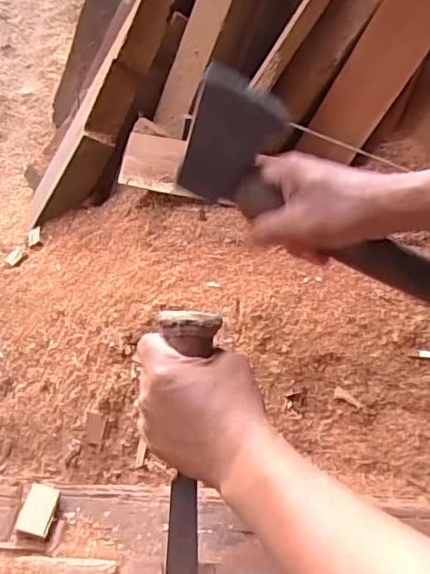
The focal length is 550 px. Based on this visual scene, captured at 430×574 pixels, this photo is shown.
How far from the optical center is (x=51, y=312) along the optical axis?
1044 millimetres

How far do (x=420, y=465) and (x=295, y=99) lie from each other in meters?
0.62

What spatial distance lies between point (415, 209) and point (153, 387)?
239 millimetres

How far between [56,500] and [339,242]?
14.01 inches

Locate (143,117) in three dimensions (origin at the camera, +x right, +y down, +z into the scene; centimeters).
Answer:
(-14.7, -34.9, 110.2)

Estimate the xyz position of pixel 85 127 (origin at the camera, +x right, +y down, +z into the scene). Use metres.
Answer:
(-0.264, -0.325, 1.080)

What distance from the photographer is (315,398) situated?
2.565 ft

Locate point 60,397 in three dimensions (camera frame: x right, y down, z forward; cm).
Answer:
(-26.4, 18.7, 94.0)

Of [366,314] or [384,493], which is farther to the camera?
[366,314]

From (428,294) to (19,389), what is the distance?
2.537ft

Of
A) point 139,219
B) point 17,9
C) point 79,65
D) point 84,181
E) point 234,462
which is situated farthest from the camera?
point 17,9

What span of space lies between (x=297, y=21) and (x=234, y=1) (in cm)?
17.6

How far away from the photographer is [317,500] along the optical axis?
1.123ft

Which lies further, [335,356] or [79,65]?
[79,65]

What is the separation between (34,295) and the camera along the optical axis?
109.4 cm

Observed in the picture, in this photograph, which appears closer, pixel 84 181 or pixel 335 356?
pixel 335 356

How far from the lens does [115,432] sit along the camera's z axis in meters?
0.85

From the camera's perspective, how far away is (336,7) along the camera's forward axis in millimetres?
904

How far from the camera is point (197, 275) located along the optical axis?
35.85 inches

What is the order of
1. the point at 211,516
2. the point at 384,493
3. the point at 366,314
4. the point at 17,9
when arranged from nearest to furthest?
the point at 211,516 < the point at 384,493 < the point at 366,314 < the point at 17,9

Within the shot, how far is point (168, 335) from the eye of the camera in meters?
0.45

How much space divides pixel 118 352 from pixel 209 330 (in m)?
0.46

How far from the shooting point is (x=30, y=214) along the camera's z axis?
120.8 cm
